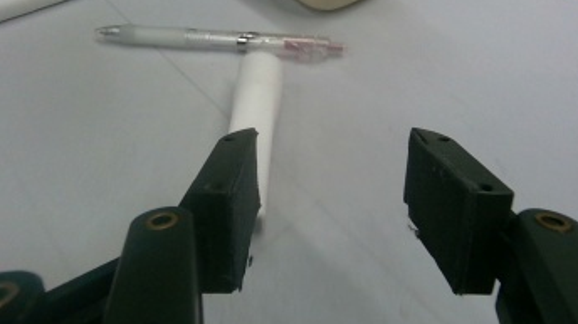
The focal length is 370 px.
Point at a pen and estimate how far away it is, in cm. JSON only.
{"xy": [304, 47], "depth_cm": 22.0}
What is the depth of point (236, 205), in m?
0.076
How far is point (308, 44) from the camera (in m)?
0.221
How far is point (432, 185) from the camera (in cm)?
8.6
